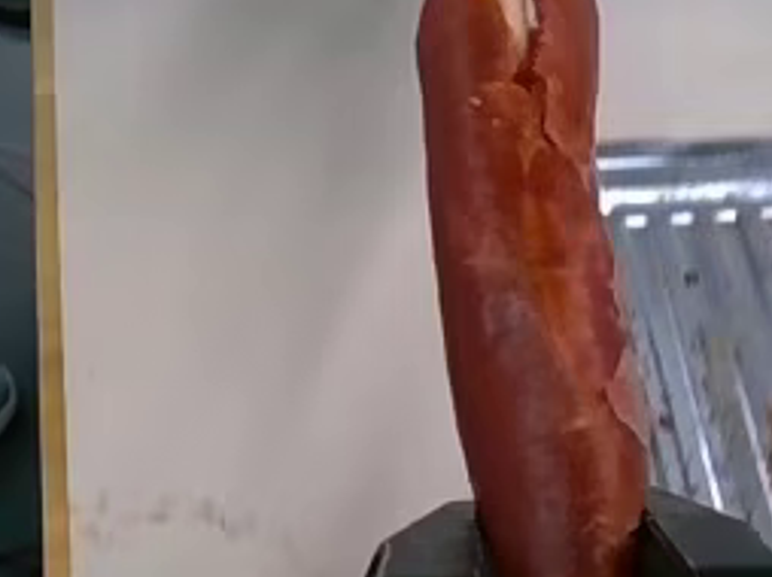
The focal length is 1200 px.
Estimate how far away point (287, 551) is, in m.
0.260
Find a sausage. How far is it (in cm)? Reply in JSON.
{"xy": [548, 390], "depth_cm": 8.7}
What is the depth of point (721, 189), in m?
0.311
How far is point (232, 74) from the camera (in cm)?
34.2
